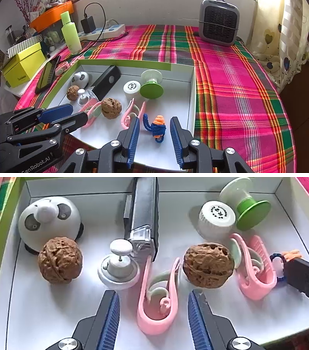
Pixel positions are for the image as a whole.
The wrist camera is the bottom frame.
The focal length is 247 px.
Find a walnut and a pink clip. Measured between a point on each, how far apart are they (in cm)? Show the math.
Walnut: at (208, 264), depth ≈ 14.4 cm
Pink clip: at (159, 311), depth ≈ 13.7 cm
Offset across the image ≈ 3.9 cm
Depth offset = 14.4 - 13.7 = 0.7 cm
Total distance = sqrt(offset across the image^2 + depth offset^2) = sqrt(3.9^2 + 0.7^2) = 4.0 cm
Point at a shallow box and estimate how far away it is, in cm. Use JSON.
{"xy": [4, 220], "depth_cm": 13.9}
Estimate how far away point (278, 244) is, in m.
0.192
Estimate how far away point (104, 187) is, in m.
0.196
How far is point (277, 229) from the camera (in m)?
0.203
